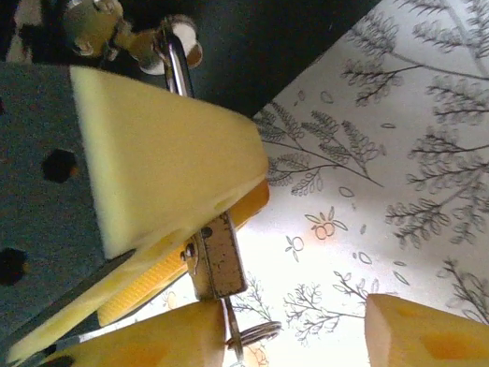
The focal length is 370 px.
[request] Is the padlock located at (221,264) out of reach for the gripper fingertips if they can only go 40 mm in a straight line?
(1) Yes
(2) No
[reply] 2
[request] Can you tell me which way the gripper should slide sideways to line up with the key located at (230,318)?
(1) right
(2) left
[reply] 2
